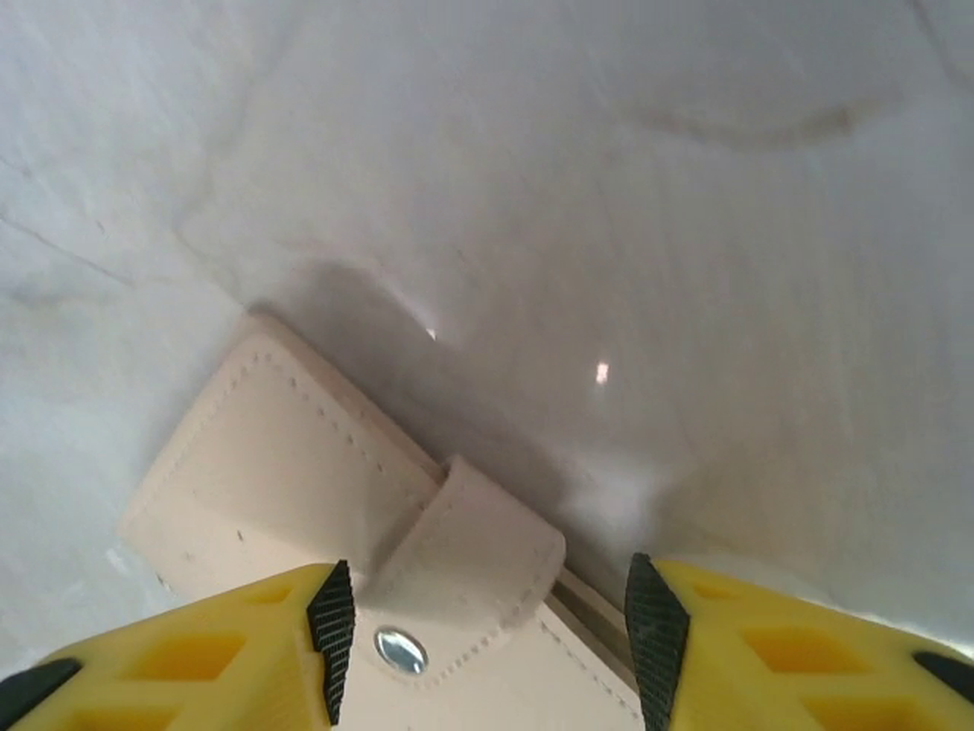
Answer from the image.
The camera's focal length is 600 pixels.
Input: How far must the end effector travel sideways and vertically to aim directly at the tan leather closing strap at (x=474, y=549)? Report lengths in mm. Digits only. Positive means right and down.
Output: [-2, -6]
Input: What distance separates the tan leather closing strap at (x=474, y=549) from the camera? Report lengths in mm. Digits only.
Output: 93
